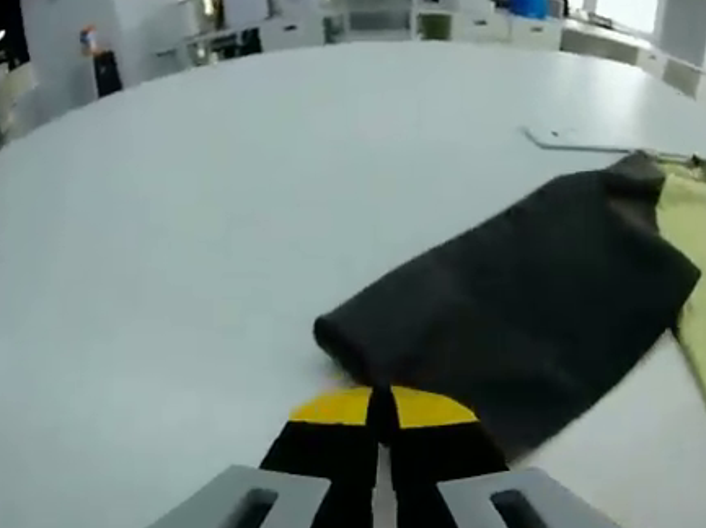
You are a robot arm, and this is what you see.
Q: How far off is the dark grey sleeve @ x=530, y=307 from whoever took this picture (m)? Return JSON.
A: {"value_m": 0.146}
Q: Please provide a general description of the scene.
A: A gripper with black and yellow fingers is positioned at the edge of a dark piece of fabric on a large white table. A yellow-green material adjoins the fabric at the right side of the view. White furniture and assorted items are visible in the background.
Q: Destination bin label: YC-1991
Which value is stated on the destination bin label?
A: The destination bin label states YC-1991.
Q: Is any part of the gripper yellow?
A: Yes, its fingertips are.
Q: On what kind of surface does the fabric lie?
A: It lies on a broad, smooth white tabletop.
